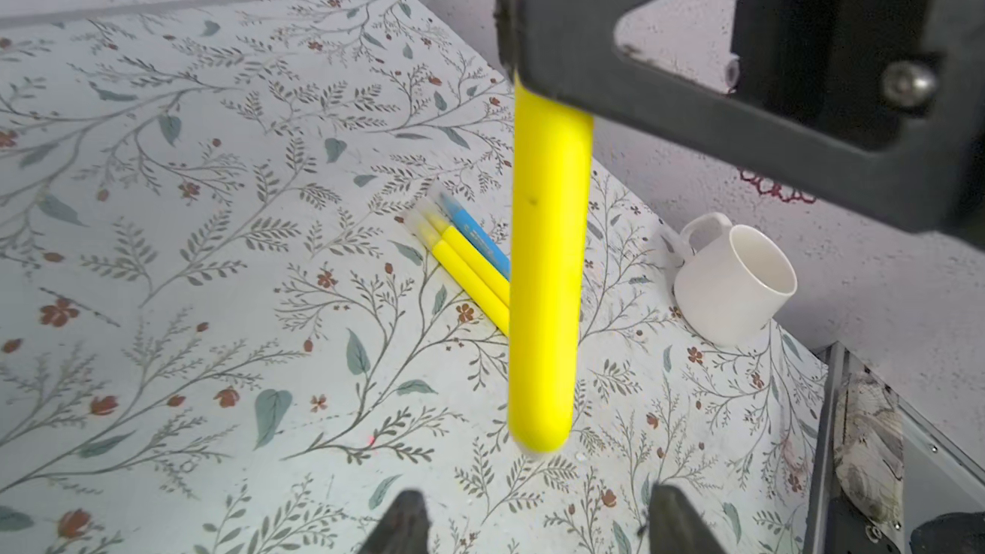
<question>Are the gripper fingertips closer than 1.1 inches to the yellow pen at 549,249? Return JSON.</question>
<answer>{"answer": false}</answer>
